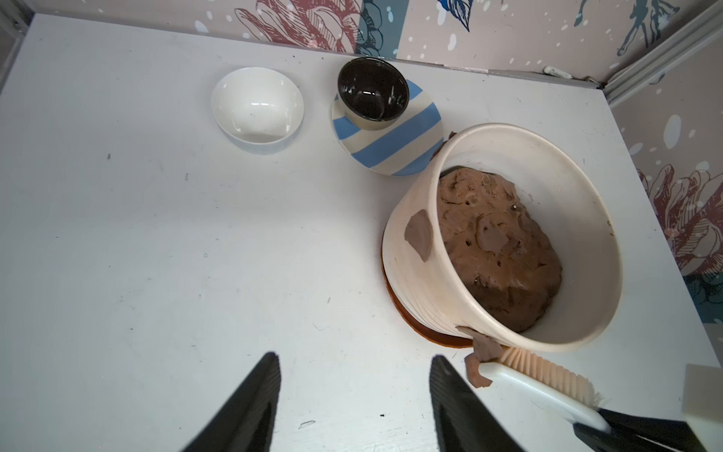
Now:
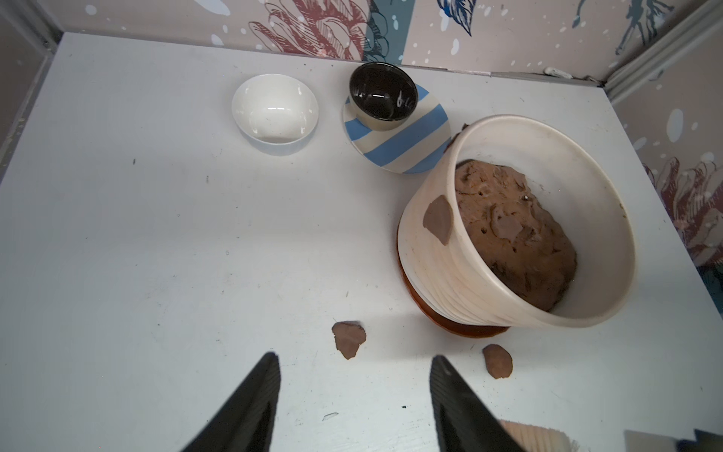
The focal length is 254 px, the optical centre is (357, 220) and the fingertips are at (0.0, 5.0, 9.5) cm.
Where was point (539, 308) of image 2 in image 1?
[514, 331]
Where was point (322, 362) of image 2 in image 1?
[301, 369]
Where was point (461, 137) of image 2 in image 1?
[448, 146]
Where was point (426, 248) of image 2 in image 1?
[408, 260]
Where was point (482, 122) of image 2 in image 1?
[470, 130]
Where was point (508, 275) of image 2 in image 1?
[490, 290]
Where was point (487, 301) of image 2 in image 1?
[465, 320]
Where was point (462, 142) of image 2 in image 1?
[448, 151]
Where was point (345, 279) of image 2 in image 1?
[327, 285]
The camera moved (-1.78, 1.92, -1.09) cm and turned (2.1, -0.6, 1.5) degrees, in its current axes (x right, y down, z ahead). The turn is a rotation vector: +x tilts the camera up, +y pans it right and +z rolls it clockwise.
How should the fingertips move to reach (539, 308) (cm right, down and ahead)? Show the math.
Same point in image 1: (514, 331)
Lens distortion: small
With the camera's turn undone = (514, 331) rotated by (-2.1, 0.6, -1.5) degrees = (523, 339)
Disparity in y = 339 - 308 = 31 px
Pixels from centre = 339 - 220 = 119 px
Depth = (focal length * move down - pixels from centre * move ahead) / disparity = (254 * 1.92 - 119 * (-1.09)) / 31 = (487.68 - (-129.71)) / 31 = 617.39 / 31 = 19.9 cm
Right of the camera: about 14.3 cm
Down from the camera: about 6.5 cm
From the fingertips = (right, down, depth) - fingertips = (14.3, 6.5, 19.9) - (0.0, 5.0, 9.5) = (14.3, 1.5, 10.4) cm
Between the fingers? no
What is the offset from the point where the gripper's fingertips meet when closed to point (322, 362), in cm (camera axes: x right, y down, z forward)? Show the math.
Same point in image 1: (301, 369)
Lens distortion: small
With the camera's turn undone = (301, 369) rotated by (-2.1, 0.6, -1.5) degrees = (307, 383)
Disparity in y = 383 - 362 = 21 px
Pixels from centre = 383 - 220 = 163 px
Depth = (focal length * move down - pixels from centre * move ahead) / disparity = (254 * 1.92 - 163 * (-1.09)) / 21 = (487.68 - (-177.67)) / 21 = 665.35 / 21 = 31.7 cm
Right of the camera: about -4.3 cm
Down from the camera: about 16.6 cm
From the fingertips = (right, down, depth) - fingertips = (-4.3, 16.6, 31.7) - (0.0, 5.0, 9.5) = (-4.3, 11.6, 22.2) cm
Between the fingers? no
